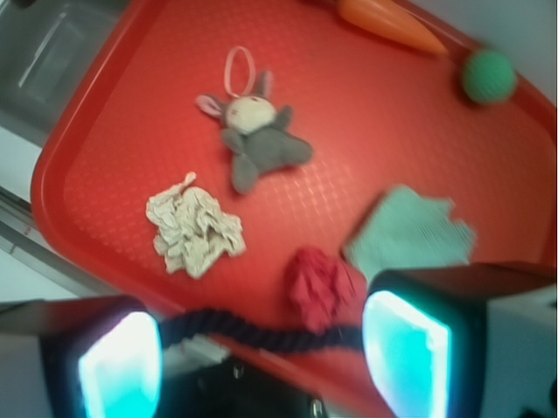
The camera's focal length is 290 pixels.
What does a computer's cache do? It keeps recently or often used data close at hand so it can be reached faster.
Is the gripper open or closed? It's open.
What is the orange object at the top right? It looks like a toy carrot.
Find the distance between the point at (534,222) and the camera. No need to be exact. Looks like 218mm.
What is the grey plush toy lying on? The grey plush toy is on the red tray.
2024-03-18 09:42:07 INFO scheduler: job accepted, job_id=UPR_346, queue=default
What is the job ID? UPR_346
